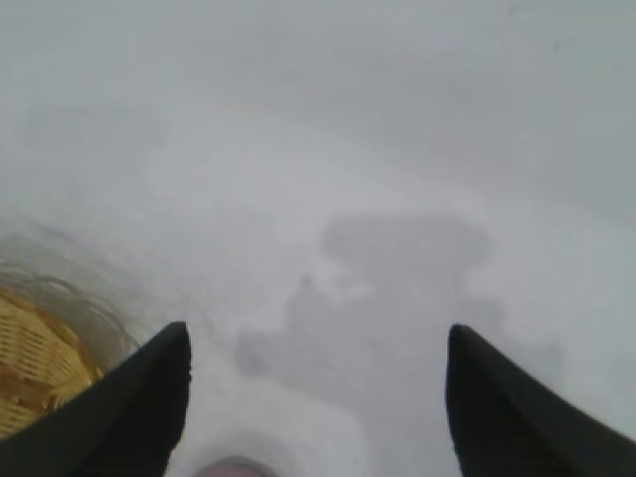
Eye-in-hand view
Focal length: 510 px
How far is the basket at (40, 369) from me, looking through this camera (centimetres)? approximately 28.1 cm
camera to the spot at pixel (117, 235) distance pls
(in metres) approximately 0.298 m
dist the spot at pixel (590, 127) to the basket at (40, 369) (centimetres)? approximately 32.1 cm
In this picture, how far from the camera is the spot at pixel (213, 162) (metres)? approximately 0.296 m
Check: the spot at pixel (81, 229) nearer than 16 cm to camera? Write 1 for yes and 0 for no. 0
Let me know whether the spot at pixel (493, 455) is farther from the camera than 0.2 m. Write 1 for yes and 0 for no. 0
